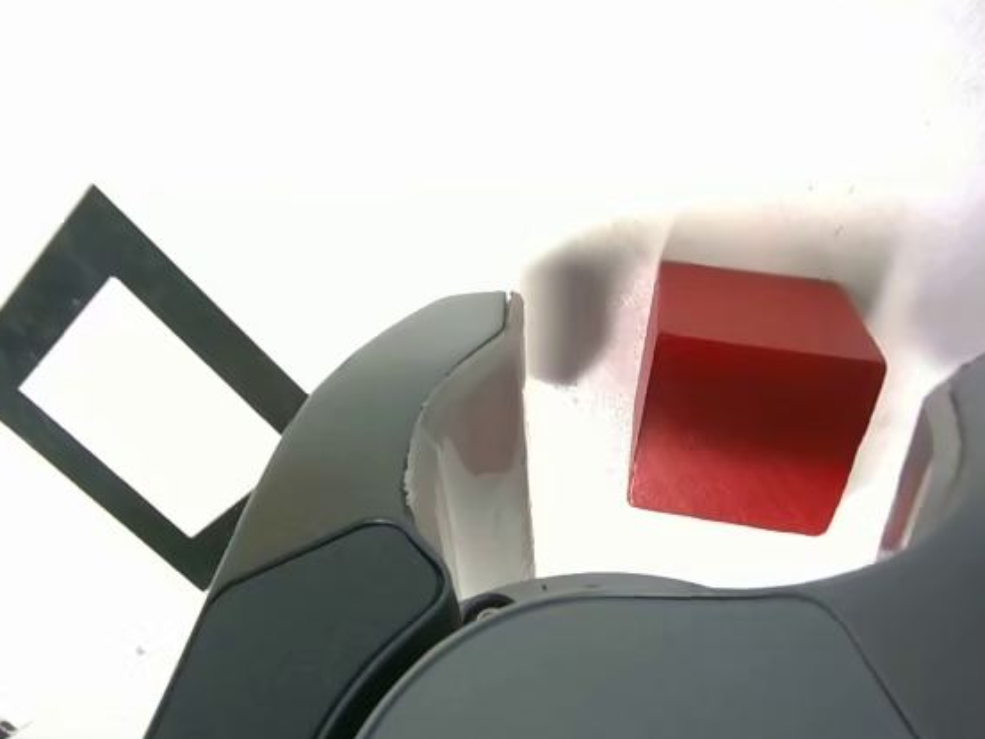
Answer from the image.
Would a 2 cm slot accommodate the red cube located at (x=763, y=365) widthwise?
No.

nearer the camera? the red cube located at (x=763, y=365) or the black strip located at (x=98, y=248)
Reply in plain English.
The red cube is closest.

